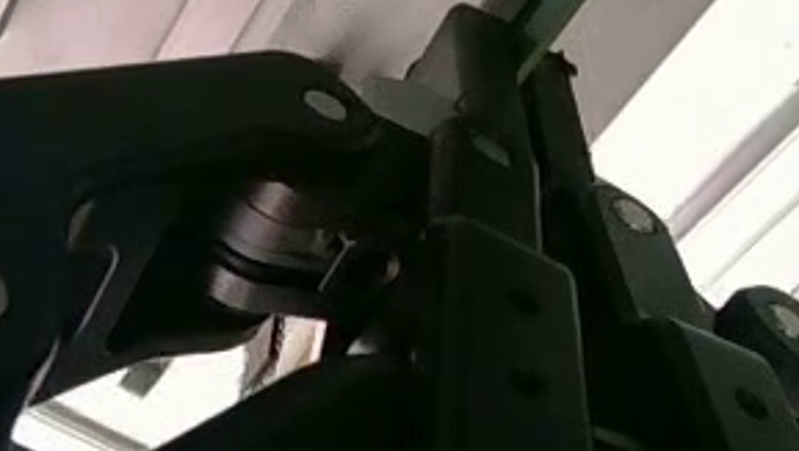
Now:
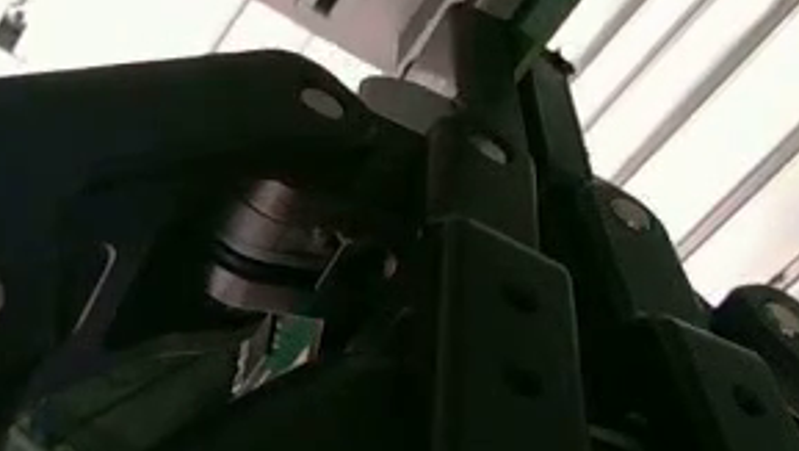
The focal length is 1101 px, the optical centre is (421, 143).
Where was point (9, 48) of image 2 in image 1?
out of view
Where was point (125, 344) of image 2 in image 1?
on the gripper
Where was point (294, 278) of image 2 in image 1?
moved
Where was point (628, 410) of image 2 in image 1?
on the gripper
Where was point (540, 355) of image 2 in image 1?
on the gripper
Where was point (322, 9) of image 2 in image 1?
hidden
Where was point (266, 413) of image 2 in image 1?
on the gripper
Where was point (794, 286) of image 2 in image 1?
out of view
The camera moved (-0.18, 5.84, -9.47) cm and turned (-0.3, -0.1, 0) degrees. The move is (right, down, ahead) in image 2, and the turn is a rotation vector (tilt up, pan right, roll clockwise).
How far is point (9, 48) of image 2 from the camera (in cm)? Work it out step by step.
In image 1: out of view, so can't triangulate
Estimated depth ≈ 36.9 cm
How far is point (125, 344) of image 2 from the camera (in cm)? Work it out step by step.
In image 1: it moves with the camera, so can't triangulate
Estimated depth ≈ 10.4 cm
